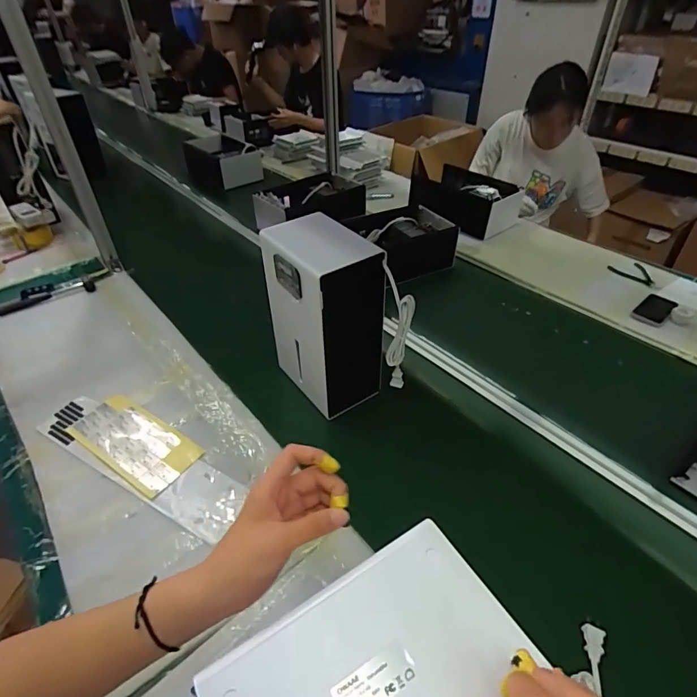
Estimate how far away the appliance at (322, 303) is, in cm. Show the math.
Opposite edges: (315, 212), (345, 412)
Real span ≈ 39.2 cm
Apparent span = sqrt((345 - 315)^2 + (412 - 212)^2) = 202 px
Focal length ≈ 440 px
Depth = focal length * real span / apparent span = 440 * 39.2 / 202 = 85.4 cm
